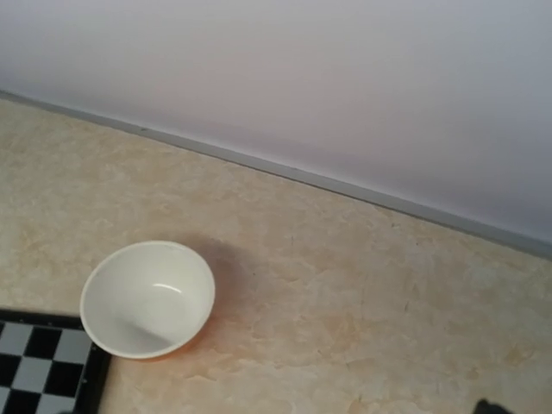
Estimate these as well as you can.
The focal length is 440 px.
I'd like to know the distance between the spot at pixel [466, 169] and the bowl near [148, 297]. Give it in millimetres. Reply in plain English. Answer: My estimate is 363 mm.
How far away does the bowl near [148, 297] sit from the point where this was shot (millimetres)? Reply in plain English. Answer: I'd say 404 mm.
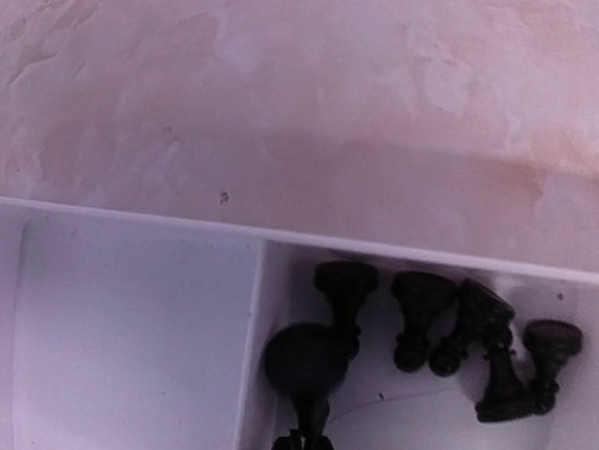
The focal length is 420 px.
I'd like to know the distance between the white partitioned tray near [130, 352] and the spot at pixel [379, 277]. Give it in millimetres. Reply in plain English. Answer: My estimate is 78 mm.
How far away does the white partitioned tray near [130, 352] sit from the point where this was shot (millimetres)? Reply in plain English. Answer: I'd say 118 mm.
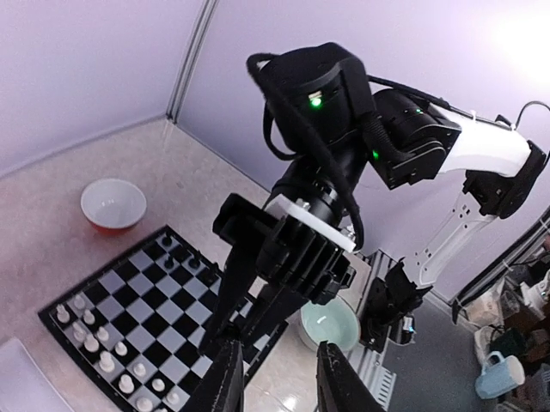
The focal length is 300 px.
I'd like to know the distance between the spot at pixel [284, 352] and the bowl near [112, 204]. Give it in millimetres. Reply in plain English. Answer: My estimate is 401 mm.
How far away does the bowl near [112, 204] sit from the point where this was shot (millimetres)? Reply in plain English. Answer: I'd say 506 mm.
